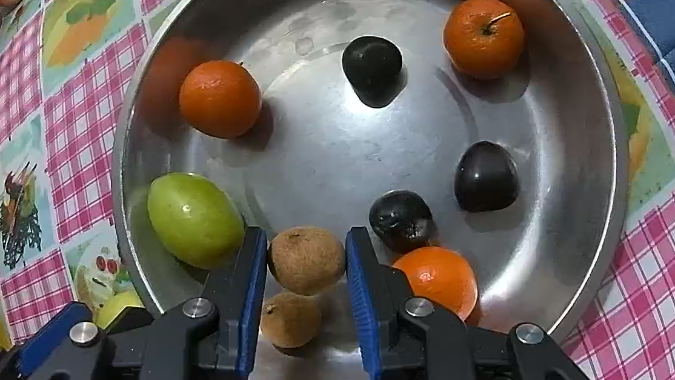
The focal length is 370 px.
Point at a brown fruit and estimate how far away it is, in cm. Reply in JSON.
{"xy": [305, 255], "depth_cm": 11.5}
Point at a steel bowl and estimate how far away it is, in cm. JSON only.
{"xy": [285, 6], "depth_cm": 19.6}
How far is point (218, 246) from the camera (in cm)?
15.3
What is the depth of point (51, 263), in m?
0.222
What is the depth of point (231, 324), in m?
0.075
